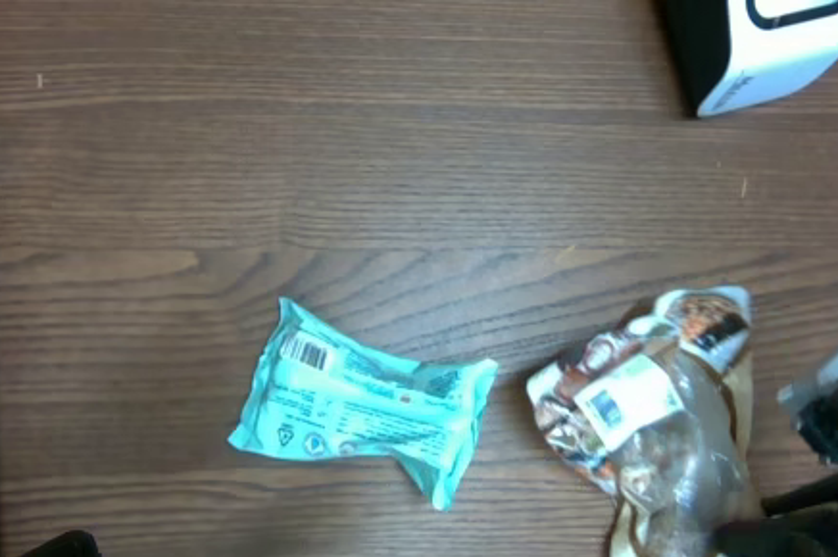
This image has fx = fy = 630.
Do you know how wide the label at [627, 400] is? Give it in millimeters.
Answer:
The label at [627, 400]: about 34 mm.
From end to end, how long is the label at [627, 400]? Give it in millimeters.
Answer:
51 mm end to end.
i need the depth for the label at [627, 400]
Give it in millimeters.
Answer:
Depth: 341 mm.
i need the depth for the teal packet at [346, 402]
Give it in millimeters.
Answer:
Its depth is about 327 mm.
